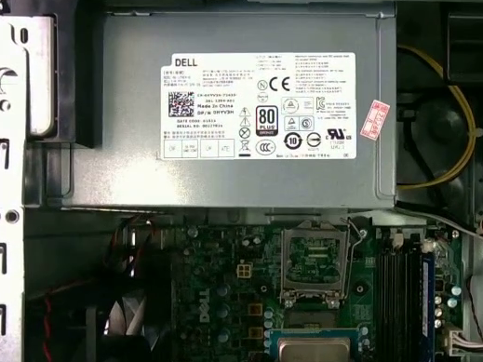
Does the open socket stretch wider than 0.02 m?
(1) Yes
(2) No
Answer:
1
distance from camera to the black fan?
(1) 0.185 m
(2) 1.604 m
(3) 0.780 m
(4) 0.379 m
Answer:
1
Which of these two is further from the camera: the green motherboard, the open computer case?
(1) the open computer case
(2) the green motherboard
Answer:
2
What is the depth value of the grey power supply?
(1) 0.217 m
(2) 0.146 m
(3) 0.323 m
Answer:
2
